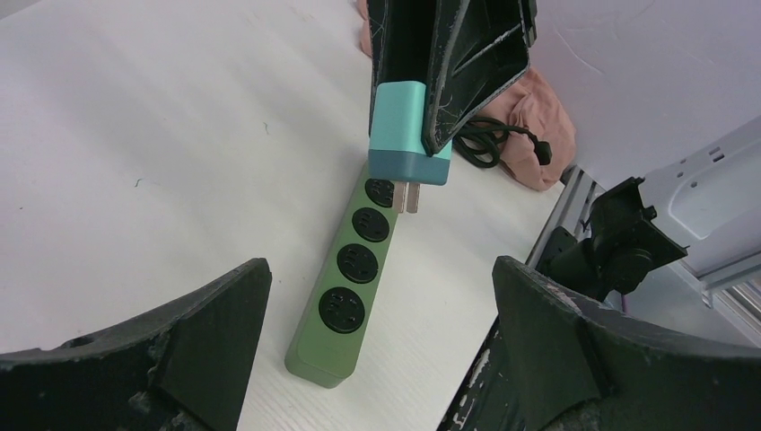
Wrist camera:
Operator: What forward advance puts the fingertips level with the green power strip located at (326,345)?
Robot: Close to 0.9 in.
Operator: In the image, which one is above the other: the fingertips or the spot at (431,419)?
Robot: The fingertips appear above the spot at (431,419) in the image.
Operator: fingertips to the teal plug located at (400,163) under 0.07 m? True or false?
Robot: true
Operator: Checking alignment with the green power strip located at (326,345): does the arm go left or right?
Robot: Left, I think.
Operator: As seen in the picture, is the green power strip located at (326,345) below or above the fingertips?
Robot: The green power strip located at (326,345) appears below the fingertips in the picture.
